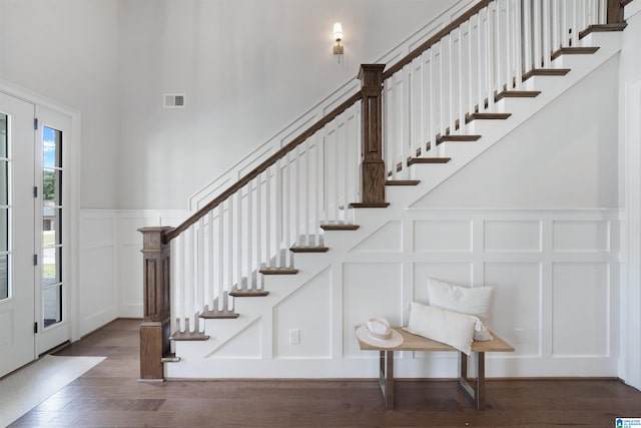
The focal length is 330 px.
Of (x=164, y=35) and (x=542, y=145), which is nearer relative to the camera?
(x=542, y=145)

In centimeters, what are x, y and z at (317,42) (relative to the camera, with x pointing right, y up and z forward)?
(-3, 213, 414)

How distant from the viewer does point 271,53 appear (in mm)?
4152

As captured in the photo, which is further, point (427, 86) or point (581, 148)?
point (427, 86)

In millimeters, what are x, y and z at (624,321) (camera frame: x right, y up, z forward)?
(2455, -866, 2693)

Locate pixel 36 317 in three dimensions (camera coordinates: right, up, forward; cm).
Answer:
(-262, -95, 308)

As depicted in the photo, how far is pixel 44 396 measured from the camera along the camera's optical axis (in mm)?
2475

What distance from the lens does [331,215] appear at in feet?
10.7

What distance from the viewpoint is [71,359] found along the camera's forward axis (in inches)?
122

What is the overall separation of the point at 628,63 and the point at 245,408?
3.92 meters

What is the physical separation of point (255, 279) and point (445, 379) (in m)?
1.76

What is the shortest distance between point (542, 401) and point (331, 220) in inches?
83.7

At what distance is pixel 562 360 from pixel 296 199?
254 cm

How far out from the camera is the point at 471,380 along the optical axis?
2680 mm

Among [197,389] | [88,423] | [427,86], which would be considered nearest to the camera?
[88,423]

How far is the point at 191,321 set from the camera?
274 cm

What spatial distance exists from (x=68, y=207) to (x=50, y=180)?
32 centimetres

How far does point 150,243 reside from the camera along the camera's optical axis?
266 centimetres

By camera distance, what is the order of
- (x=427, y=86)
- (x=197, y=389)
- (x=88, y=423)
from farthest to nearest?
(x=427, y=86), (x=197, y=389), (x=88, y=423)

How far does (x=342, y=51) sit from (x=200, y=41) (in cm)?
177

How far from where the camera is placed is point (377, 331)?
7.80ft

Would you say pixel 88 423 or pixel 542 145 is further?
pixel 542 145

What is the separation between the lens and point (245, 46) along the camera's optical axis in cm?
415
